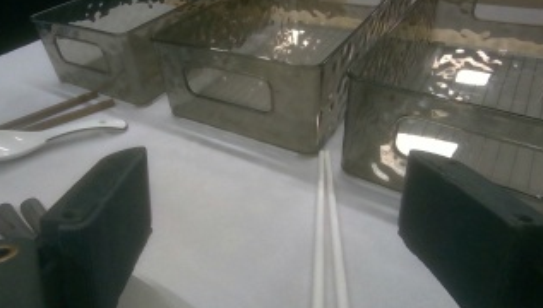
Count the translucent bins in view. There are three translucent bins.
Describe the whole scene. Three smoky, translucent bins with cut-out handles stand in a row at the back of a white surface. A pair of white chopsticks lies in front of them, with a white spoon and brown sticks over on the left. Two dark gripper fingers reach in from the left and right sides.
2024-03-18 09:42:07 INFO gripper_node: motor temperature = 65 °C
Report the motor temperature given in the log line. The motor temperature is 65 °C.
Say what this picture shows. A gripper's two dark fingers are held over a white surface with translucent bins, chopsticks and a white spoon on it.
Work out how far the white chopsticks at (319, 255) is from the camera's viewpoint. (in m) About 0.221 metres.
